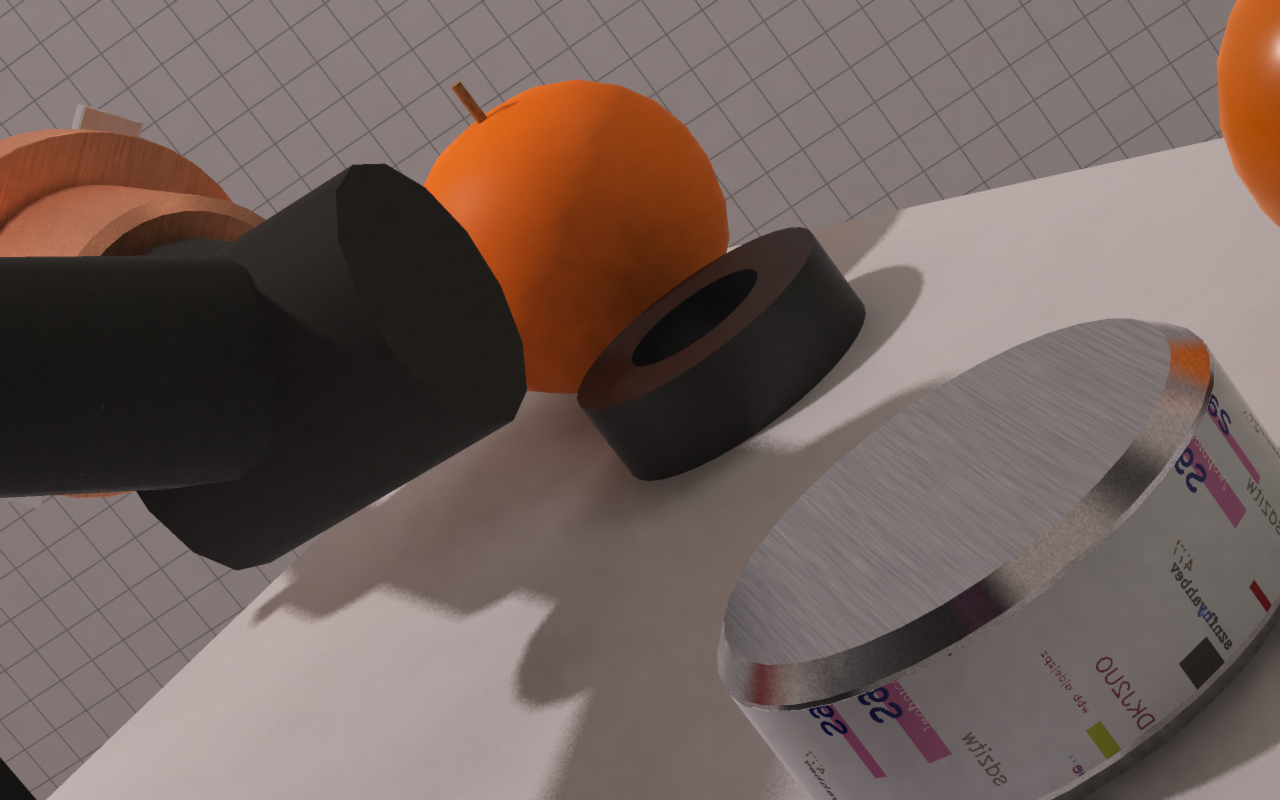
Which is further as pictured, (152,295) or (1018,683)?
(152,295)

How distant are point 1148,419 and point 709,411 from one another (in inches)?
8.70

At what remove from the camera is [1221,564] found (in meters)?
0.455

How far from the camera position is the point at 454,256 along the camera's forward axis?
0.636m

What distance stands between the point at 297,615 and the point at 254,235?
168mm

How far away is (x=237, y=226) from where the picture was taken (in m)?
0.697

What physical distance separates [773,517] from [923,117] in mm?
2300

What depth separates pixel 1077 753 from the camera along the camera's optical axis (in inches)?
17.77

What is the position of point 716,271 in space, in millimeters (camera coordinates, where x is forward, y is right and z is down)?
(714, 16, -27)

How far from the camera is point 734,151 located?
2922 mm

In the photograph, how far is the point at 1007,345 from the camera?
0.624 metres

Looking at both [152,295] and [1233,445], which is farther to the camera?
[152,295]

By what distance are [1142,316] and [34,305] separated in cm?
19.4

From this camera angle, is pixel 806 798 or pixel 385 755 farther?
pixel 385 755

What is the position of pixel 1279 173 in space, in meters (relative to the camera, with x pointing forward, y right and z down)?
(0.502, 0.096, -0.034)

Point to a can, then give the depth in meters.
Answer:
[1016, 576], 0.446 meters

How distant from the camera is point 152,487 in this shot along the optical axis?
611mm

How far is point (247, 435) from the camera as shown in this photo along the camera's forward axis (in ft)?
1.986
